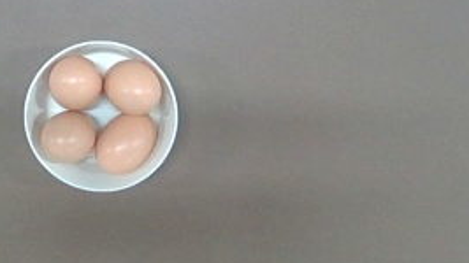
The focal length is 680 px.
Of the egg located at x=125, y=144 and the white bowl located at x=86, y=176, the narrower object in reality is the egg.
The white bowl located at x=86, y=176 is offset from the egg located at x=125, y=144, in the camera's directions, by 31 millimetres left, 26 millimetres down and 8 millimetres forward.
